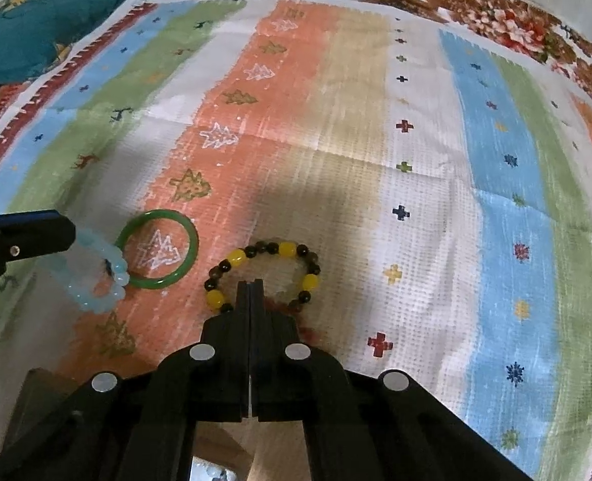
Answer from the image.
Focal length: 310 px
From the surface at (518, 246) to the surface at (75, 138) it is 20.4 in.
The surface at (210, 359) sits 3.0 in from the camera.
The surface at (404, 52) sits 15.8 in from the camera.
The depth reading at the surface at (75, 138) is 11.8 in.
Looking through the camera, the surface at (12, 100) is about 13.8 in away.
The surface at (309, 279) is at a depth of 9.2 in.
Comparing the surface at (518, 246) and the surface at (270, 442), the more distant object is the surface at (518, 246).
